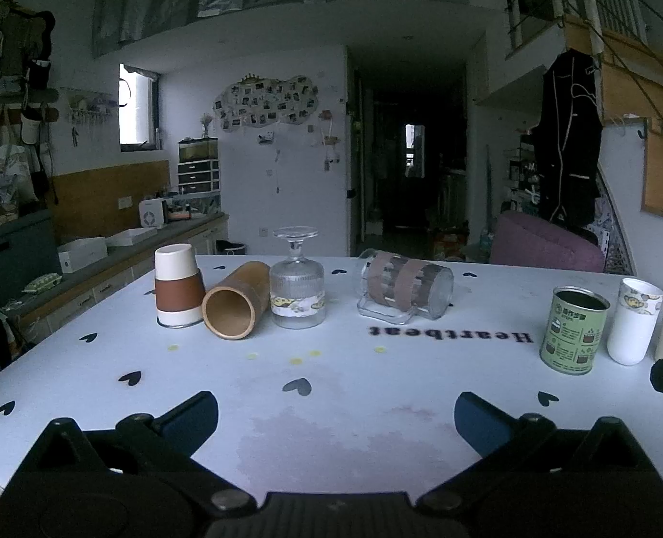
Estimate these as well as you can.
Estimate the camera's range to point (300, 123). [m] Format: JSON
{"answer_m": 2.711}
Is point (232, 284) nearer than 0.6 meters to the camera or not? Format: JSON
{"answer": true}
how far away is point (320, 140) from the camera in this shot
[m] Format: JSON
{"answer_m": 2.728}
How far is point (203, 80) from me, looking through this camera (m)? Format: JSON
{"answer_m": 2.686}
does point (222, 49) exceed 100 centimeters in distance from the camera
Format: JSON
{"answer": true}
